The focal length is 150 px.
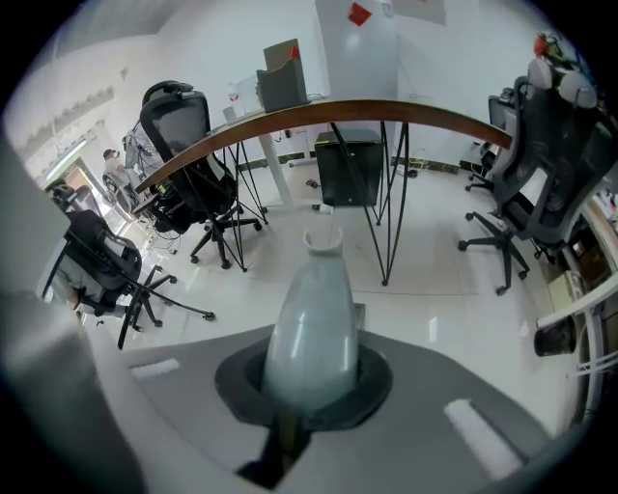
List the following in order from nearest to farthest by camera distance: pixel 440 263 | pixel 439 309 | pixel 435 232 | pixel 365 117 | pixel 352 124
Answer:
pixel 365 117 < pixel 439 309 < pixel 440 263 < pixel 435 232 < pixel 352 124

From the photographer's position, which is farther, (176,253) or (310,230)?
(176,253)

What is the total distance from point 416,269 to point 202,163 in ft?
4.485

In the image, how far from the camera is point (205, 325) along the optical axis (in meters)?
0.723

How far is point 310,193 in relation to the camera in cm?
132.2

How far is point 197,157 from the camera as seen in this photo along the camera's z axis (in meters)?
0.223

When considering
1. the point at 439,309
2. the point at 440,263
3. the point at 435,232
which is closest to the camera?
the point at 439,309

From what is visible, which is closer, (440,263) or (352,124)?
(440,263)

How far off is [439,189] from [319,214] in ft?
4.084

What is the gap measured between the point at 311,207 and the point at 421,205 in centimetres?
92.2

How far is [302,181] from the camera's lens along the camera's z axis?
4.864 ft

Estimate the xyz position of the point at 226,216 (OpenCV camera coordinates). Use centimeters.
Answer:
(-70.3, -26.6, 112.1)

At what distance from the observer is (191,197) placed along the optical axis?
1.960 feet

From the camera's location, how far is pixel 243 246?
3.460ft

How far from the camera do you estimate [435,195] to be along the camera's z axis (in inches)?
41.58

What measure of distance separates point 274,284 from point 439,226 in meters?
1.218

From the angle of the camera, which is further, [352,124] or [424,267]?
[352,124]

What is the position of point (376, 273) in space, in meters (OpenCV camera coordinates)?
(0.367, 0.141, 0.761)

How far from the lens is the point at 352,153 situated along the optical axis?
0.816 metres

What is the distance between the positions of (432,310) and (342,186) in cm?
95.3

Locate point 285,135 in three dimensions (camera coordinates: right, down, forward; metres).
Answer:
(-0.324, -1.496, 1.642)

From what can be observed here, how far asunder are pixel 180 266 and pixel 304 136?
2.032m

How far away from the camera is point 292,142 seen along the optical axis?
1697mm
